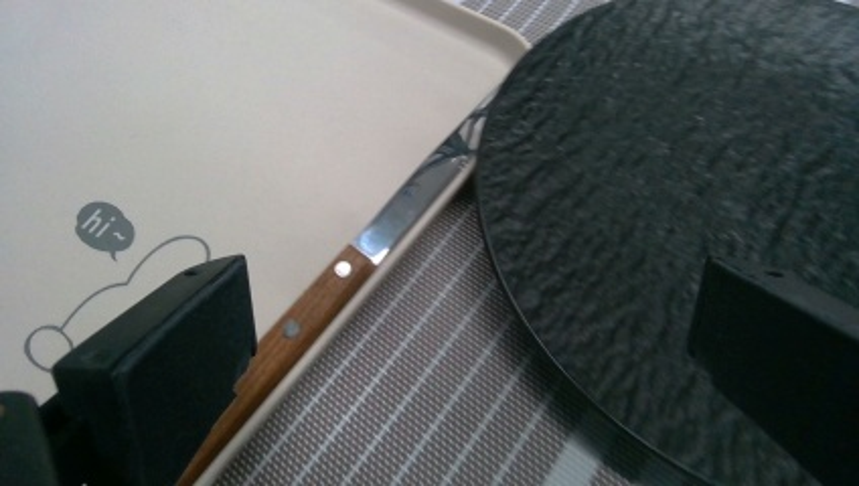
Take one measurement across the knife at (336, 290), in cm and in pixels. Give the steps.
True size ≈ 1.4 cm
Edge pixels: (319, 275), (348, 301)
Apparent size = √((348 − 319)² + (301 − 275)²) = 39 px
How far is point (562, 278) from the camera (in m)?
0.149
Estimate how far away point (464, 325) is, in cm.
16.3
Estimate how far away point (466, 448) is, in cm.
14.6
